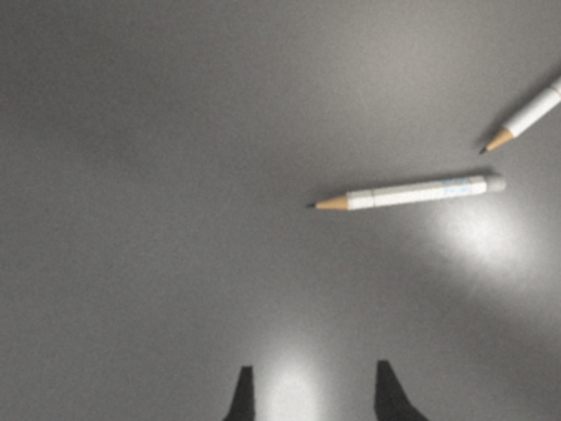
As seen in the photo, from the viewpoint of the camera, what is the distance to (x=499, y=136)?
0.193m

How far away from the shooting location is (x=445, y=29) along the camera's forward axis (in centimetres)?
18.0

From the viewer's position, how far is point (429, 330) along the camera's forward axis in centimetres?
25.5

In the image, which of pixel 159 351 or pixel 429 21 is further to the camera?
pixel 159 351

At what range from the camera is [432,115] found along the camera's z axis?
0.647ft

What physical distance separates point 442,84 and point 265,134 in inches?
4.07

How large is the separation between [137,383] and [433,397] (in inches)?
8.92

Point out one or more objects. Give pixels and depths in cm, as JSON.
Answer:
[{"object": "pencil", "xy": [415, 192], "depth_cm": 20.5}]

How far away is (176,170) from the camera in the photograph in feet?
0.707

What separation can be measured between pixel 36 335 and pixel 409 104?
11.55 inches

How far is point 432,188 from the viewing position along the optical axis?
204 mm

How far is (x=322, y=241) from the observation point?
9.07 inches

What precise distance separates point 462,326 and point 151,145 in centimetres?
24.2

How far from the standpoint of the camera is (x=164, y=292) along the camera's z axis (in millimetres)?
249

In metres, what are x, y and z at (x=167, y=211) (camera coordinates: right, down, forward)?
(-0.070, 0.000, 0.226)

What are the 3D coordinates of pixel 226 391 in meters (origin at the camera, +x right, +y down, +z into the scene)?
(-0.040, 0.137, 0.281)
